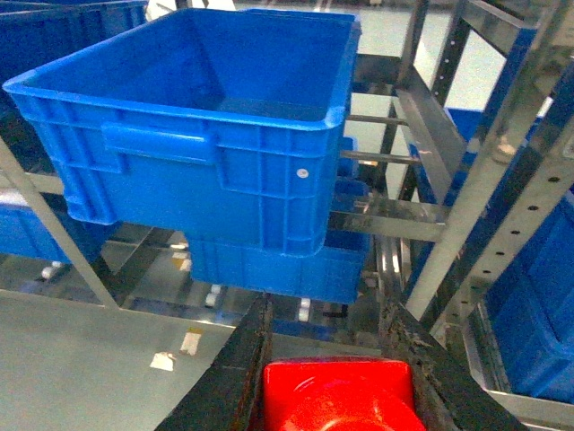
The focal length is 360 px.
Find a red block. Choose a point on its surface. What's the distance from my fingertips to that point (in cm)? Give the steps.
Where the fingertips would meet: pixel (324, 305), depth ≈ 10.1 cm
Red block: pixel (336, 394), depth ≈ 6.9 cm
Ahead = object depth - fingertip depth = 6.9 - 10.1 = -3.2 cm
Right of the fingertips ≈ -0.1 cm
Down from the fingertips ≈ 1.0 cm
Total distance = sqrt(ahead^2 + right^2 + down^2) = sqrt((-3.2)^2 + (-0.1)^2 + 1.0^2) = 3.4 cm
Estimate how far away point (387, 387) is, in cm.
7.6
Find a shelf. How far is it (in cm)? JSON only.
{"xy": [502, 171], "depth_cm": 42.8}
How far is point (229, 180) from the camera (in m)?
0.356
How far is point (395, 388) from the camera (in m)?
0.079
